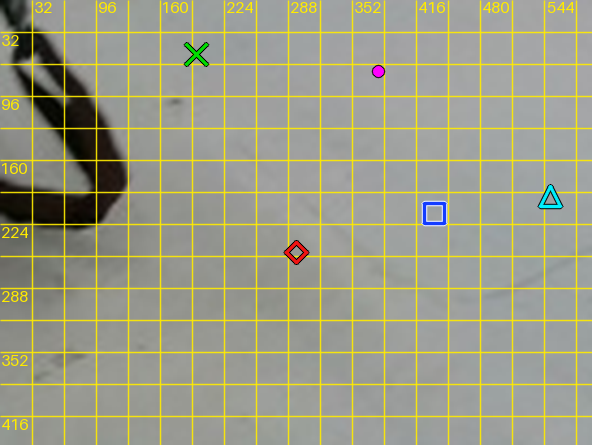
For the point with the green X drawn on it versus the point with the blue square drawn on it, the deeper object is the point with the green X drawn on it.
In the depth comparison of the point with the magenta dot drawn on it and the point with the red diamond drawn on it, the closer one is the point with the red diamond drawn on it.
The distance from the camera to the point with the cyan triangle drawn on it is 33.8 cm.
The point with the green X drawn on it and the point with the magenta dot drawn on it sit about 8.4 cm from each other.
